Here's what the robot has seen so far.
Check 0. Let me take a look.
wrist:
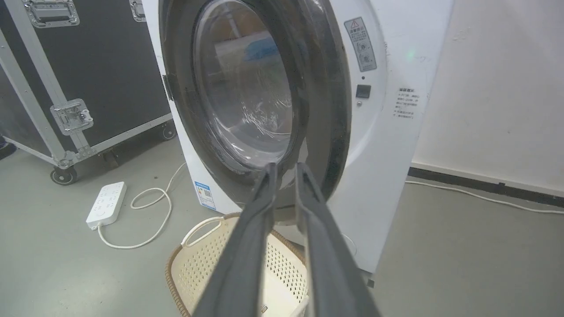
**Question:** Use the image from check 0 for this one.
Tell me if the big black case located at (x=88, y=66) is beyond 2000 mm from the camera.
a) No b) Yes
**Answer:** a) No

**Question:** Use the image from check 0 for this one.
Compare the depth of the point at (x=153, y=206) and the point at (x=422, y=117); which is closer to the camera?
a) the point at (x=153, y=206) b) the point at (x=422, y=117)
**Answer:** b) the point at (x=422, y=117)

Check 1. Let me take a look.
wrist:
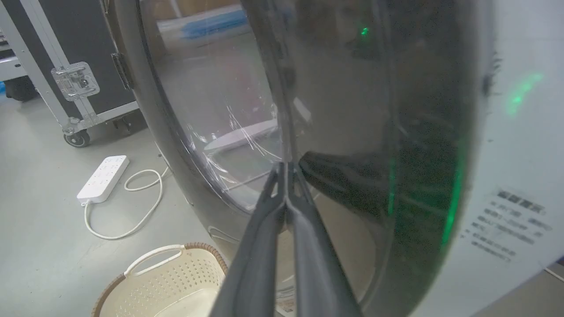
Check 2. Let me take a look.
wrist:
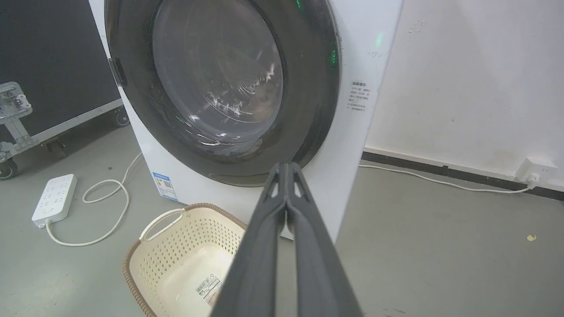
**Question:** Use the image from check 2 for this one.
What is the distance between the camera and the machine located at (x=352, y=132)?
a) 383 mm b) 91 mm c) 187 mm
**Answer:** a) 383 mm

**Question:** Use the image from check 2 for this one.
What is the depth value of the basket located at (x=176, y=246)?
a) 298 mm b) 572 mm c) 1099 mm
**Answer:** b) 572 mm

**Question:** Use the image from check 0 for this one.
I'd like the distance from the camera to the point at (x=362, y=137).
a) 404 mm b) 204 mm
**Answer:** a) 404 mm

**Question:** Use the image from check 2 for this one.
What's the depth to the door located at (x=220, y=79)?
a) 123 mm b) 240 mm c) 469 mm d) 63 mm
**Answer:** c) 469 mm

